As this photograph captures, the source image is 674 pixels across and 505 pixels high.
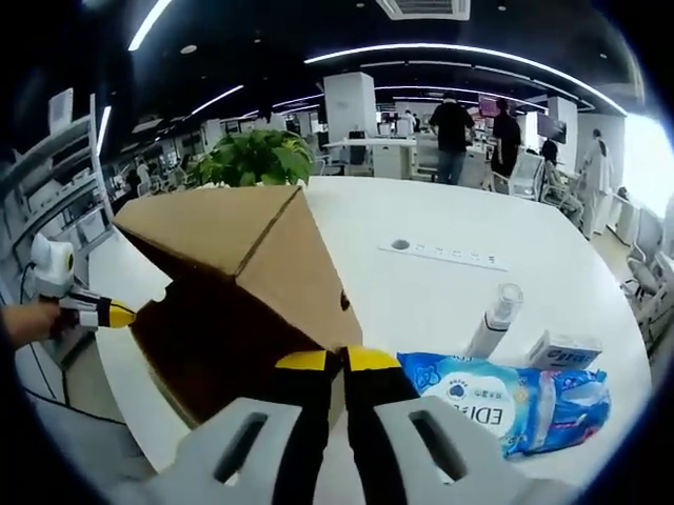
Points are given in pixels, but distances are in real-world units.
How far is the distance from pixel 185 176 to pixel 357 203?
17.635 ft

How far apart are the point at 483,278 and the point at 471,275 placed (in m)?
0.027

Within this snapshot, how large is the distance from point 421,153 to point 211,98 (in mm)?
5191

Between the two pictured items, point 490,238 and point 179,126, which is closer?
point 490,238

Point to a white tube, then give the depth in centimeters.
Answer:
(493,324), 17.3 centimeters

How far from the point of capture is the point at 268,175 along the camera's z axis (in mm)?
568

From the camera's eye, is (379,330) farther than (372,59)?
No

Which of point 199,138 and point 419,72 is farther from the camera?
point 199,138

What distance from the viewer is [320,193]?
34.64 inches

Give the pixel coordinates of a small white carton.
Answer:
(569, 346)

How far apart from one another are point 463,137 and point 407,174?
1063 millimetres

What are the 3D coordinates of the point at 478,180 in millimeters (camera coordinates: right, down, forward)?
(1819, -881, 2345)

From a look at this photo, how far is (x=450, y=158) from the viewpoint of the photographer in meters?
2.280

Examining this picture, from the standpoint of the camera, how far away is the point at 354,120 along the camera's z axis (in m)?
4.680

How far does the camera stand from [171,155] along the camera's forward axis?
176.93 inches

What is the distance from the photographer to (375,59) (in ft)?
11.512

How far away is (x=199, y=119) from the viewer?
4.696 m

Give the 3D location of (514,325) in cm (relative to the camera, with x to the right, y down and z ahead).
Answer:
(27.5, 12.0, 24.7)

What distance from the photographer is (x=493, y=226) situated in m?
0.518
